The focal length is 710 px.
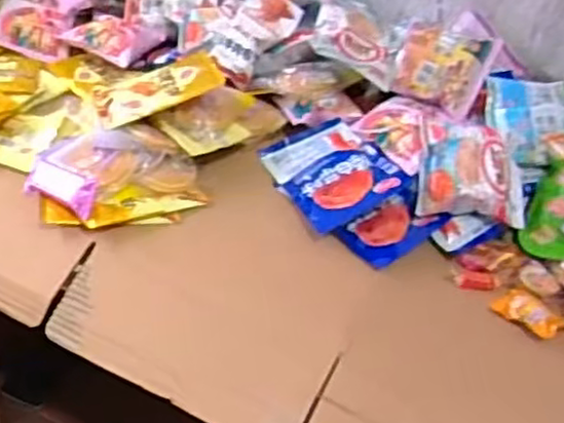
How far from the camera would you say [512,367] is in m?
0.746

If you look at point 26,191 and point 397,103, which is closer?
point 26,191

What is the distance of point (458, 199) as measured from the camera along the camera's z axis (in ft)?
2.675

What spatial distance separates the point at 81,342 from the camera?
0.694 metres

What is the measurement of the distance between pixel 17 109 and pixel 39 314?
0.302 m

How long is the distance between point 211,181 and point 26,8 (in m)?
0.400

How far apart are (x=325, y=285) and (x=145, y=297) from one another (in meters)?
0.192

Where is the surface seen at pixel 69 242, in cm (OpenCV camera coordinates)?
(-23.1, 3.4, 74.6)

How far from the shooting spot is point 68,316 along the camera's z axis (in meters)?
0.707

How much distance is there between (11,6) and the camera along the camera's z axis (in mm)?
976

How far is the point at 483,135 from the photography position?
2.767ft

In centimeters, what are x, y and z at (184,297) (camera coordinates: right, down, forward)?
(-10.5, 9.2, 74.6)

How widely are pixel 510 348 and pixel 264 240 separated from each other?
274mm

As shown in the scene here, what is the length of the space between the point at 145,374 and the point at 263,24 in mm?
502

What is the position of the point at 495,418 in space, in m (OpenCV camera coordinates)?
(0.201, 0.200, 0.711)

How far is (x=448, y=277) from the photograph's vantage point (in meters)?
0.805

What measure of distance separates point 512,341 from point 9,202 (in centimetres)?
55.6

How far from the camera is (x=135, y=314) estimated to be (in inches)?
28.31

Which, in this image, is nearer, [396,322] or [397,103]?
[396,322]

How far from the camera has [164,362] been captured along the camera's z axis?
2.294 ft
